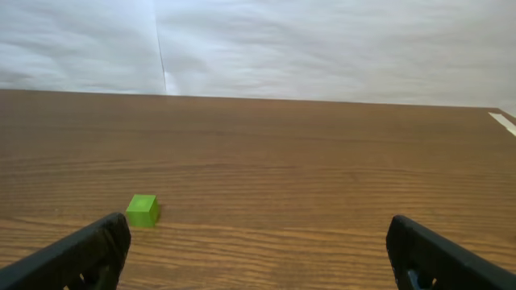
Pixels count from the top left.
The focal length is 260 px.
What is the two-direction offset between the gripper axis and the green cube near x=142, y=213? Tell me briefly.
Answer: You'd move 131 mm to the left and 131 mm down.
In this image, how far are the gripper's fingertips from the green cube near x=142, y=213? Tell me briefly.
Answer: I estimate 238 mm.
